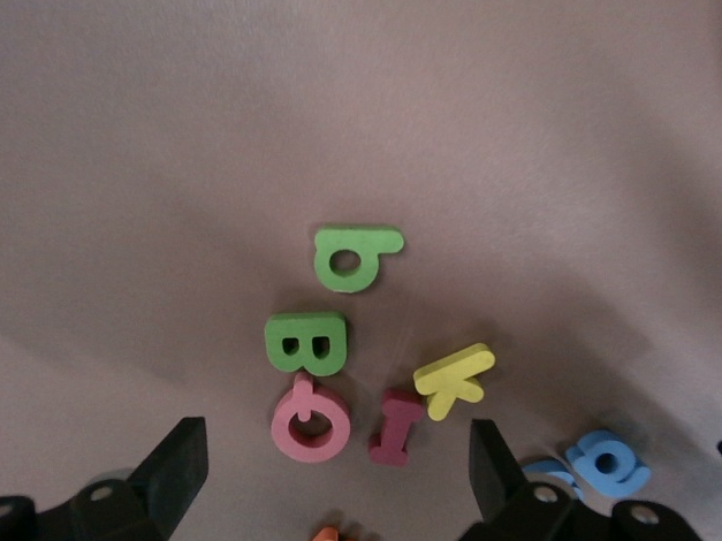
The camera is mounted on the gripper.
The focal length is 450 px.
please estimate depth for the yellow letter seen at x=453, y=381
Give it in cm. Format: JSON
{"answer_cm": 17.8}

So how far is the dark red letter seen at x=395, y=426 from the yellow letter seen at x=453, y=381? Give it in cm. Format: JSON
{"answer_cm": 3.1}

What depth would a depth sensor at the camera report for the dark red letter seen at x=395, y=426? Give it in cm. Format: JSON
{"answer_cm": 18.3}

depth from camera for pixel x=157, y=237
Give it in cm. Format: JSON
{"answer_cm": 16.9}

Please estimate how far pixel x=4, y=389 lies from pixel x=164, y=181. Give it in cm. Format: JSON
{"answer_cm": 11.3}

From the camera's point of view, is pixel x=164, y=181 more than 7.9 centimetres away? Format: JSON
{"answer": true}

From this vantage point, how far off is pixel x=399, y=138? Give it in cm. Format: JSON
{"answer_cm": 16.1}

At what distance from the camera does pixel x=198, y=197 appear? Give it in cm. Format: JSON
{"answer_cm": 16.5}

